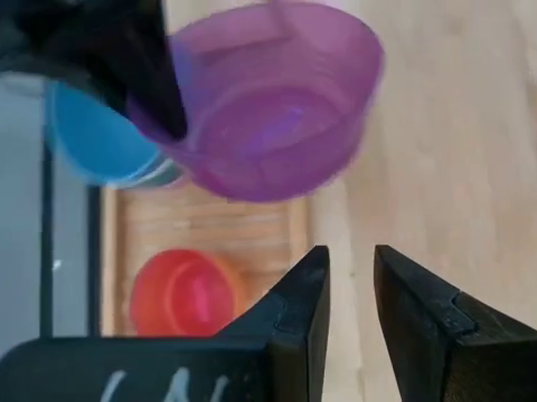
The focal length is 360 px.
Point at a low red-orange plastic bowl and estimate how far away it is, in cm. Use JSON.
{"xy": [188, 288], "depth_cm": 39.9}
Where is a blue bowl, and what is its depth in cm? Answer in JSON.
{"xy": [101, 143], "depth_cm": 35.3}
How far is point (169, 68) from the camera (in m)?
0.170
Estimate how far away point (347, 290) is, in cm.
36.8
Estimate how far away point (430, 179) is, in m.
0.363
